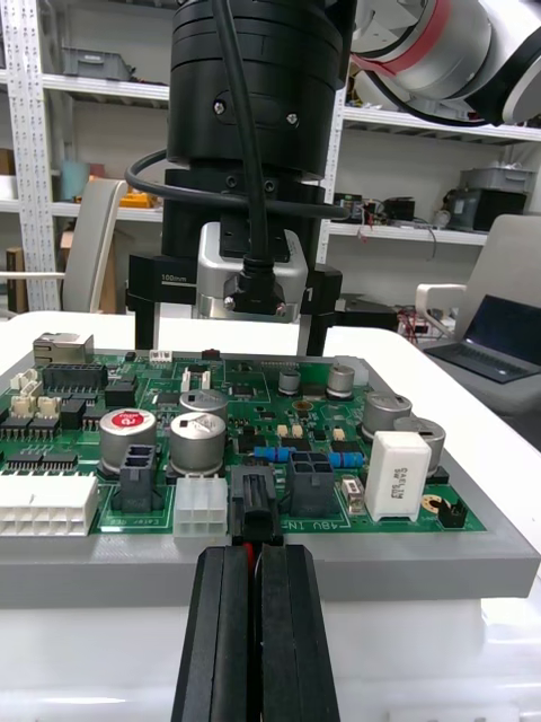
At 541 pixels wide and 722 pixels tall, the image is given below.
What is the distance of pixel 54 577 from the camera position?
0.109 meters

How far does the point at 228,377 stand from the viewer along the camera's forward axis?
0.227 metres

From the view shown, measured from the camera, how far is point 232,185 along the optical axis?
7.68 inches

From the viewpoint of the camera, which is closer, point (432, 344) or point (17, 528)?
point (17, 528)

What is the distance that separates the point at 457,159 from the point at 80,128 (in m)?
2.282

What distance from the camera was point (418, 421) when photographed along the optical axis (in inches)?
6.52

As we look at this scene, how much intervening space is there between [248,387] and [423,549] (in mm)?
116

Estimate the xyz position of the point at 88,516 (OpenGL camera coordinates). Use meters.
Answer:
(-0.048, -0.042, -0.119)

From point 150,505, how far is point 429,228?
2.650m

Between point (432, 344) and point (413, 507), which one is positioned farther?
point (432, 344)

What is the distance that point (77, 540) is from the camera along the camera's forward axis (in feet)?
0.370

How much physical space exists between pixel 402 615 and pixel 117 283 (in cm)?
270.8

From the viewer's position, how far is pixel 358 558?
0.116 metres

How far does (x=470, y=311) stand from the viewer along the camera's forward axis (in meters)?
1.683

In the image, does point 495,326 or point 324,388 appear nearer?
point 324,388

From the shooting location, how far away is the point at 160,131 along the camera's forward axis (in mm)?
2527

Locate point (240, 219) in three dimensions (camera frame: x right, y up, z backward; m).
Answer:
(-0.010, 0.055, -0.175)

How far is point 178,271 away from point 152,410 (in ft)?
0.230

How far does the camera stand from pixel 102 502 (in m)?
0.129

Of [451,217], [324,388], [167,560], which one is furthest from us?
[451,217]

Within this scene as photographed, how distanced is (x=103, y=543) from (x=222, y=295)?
0.085 metres

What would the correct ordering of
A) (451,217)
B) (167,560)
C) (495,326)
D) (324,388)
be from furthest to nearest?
(451,217), (495,326), (324,388), (167,560)

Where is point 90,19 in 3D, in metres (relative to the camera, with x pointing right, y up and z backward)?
(-0.944, 1.824, -2.346)
